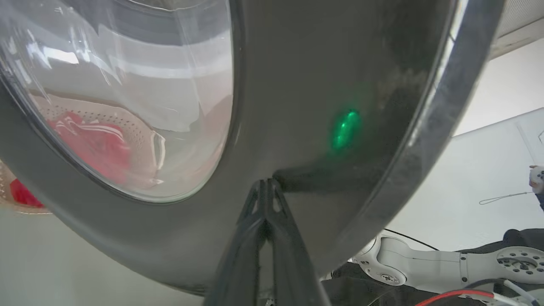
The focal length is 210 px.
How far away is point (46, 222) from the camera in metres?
0.39

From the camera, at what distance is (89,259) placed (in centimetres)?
41.9

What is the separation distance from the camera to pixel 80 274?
1.314 feet

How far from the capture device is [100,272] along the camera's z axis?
1.398 ft

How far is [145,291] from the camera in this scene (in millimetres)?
468

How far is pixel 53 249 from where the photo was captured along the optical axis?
1.258 ft

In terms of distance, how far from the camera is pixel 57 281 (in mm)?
370
